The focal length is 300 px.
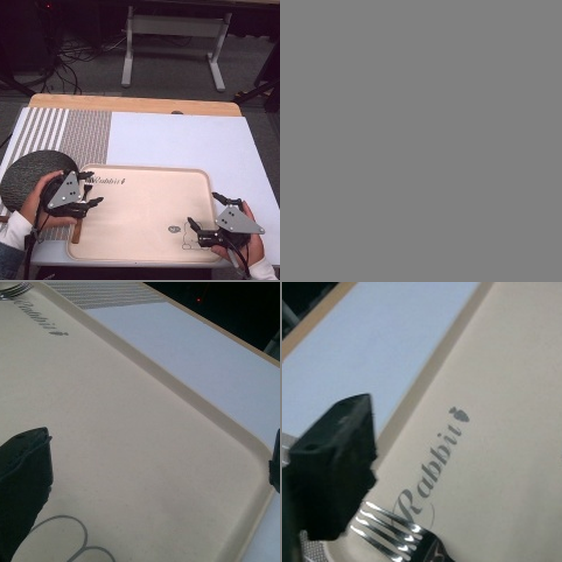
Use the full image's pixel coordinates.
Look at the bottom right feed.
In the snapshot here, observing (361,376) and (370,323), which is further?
(370,323)

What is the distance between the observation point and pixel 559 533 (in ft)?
0.472

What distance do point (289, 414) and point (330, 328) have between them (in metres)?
0.149

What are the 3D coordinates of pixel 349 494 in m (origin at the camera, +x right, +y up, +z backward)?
(-0.020, -0.020, -0.086)

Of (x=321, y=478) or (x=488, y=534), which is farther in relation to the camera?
(x=488, y=534)

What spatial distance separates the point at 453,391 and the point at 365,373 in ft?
0.368

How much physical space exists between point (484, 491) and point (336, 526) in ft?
0.370

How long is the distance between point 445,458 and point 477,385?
0.223 ft

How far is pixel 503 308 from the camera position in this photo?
0.282 meters

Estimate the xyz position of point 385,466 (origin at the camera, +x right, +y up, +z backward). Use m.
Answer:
(-0.026, -0.032, -0.220)

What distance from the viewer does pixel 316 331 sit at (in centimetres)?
42.8

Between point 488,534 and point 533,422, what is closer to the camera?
point 488,534

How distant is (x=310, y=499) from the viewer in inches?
3.11

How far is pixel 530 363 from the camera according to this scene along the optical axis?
0.734 feet

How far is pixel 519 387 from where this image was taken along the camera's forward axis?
21.4 centimetres

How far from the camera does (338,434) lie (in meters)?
0.084

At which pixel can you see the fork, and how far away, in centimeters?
(425, 556), 16.5 centimeters

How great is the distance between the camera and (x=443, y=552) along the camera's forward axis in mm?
162
